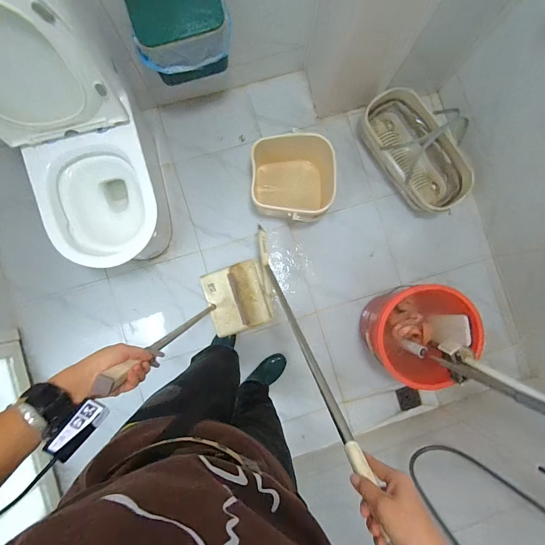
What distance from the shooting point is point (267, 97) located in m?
1.40

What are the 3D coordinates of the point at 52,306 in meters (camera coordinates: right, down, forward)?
(-0.870, 0.134, 1.198)

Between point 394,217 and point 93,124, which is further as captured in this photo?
point 394,217

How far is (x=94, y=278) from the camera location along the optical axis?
1.22 meters

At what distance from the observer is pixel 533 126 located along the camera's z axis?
3.489 feet

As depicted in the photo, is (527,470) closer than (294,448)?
Yes

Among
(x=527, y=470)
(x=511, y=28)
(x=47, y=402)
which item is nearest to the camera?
(x=47, y=402)

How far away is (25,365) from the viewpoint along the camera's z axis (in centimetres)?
115.5

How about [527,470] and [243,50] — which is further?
[243,50]

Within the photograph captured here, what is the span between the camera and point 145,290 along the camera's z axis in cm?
128.2

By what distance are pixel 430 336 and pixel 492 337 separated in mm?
634

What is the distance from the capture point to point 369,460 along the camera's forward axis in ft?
1.44

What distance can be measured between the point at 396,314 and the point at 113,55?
3.914ft

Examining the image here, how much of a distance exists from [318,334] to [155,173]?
0.97m

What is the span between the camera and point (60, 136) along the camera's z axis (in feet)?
2.96

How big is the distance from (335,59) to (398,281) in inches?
39.09

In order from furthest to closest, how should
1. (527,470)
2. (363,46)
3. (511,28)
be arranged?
(363,46) → (511,28) → (527,470)

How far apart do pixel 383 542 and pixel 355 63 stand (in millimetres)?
1541

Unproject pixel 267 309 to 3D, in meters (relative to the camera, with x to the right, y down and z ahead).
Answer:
(-0.020, 0.152, 1.231)

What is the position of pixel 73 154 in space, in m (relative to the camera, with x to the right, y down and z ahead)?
(-0.621, -0.368, 0.946)

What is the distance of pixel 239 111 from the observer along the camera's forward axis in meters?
1.34

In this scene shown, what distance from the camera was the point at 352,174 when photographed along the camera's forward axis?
1332mm

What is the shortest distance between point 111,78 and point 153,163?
42.1cm
